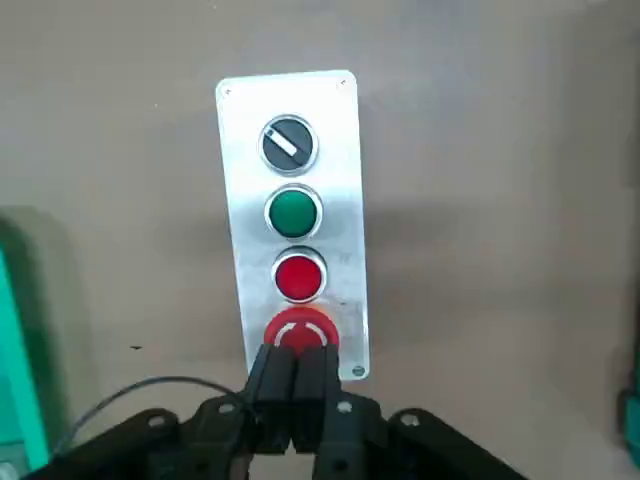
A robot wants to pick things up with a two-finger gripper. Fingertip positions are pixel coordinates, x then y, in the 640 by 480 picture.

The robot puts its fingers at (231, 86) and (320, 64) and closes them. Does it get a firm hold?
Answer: No

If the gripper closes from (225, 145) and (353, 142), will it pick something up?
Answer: Yes

